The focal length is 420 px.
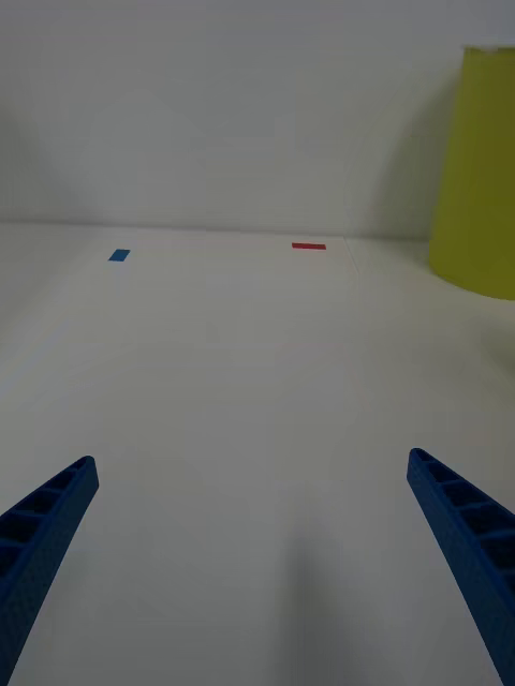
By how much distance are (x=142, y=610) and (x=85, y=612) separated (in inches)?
0.99

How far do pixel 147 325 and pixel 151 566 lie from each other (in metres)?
0.227

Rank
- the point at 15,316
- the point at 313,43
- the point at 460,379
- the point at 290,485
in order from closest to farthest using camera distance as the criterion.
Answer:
the point at 290,485 < the point at 460,379 < the point at 15,316 < the point at 313,43

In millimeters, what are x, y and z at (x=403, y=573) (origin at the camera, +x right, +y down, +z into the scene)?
(73, 114, 208)

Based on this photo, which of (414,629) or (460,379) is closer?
(414,629)

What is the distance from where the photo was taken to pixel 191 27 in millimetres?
455

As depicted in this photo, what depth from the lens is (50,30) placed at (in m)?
0.457

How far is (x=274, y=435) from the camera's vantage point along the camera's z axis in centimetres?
28.1

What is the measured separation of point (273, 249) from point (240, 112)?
16.8cm

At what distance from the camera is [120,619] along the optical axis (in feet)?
0.610

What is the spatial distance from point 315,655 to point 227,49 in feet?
1.803

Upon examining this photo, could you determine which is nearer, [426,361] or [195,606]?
[195,606]

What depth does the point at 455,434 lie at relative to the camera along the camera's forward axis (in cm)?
28.8

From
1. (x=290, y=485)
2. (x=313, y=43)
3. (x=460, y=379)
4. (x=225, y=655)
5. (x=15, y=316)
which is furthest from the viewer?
(x=313, y=43)

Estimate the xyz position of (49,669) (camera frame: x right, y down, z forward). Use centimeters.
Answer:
(-8.4, 13.2, 17.0)

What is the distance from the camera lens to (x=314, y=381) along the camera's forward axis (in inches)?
13.02

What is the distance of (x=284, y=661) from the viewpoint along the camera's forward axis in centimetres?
17.5

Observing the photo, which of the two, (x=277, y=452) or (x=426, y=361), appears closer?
(x=277, y=452)

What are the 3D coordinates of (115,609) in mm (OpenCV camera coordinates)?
(-64, 120, 189)

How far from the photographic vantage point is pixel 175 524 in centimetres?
22.5

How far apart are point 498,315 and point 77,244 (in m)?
0.499

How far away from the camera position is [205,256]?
0.523 meters

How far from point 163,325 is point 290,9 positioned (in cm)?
36.7
